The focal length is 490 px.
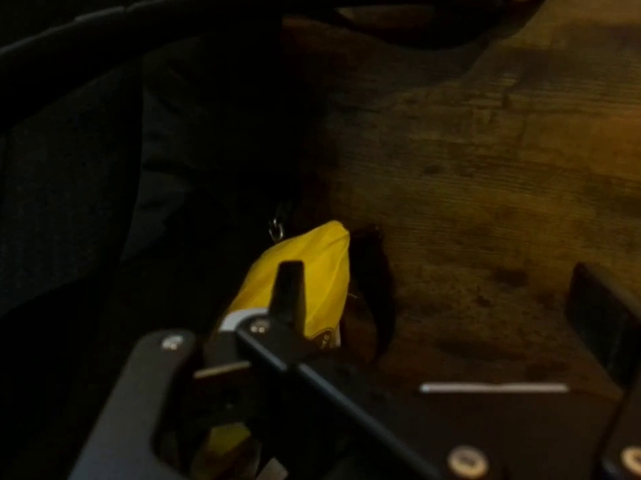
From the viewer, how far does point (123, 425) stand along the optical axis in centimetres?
8.5

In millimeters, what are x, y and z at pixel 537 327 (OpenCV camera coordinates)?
(138, 56, 303)

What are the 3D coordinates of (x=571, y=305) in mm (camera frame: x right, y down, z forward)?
(82, 21, 156)

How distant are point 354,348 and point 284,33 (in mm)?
223

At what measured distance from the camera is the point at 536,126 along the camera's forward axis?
0.292m

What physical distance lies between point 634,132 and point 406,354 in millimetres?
196

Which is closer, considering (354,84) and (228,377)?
(228,377)

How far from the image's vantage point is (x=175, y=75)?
25.4 centimetres

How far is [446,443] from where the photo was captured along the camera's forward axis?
7.0 centimetres

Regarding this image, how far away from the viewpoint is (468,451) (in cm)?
6.9

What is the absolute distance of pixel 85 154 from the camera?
0.267m

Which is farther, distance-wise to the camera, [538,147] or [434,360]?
[434,360]

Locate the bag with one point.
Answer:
(71, 186)

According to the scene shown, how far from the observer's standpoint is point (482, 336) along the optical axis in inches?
12.36

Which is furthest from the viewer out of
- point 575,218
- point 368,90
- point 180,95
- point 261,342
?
point 368,90

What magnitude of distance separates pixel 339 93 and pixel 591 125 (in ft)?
0.516

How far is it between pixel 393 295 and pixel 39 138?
226 millimetres

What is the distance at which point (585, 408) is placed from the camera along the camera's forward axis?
0.089 meters
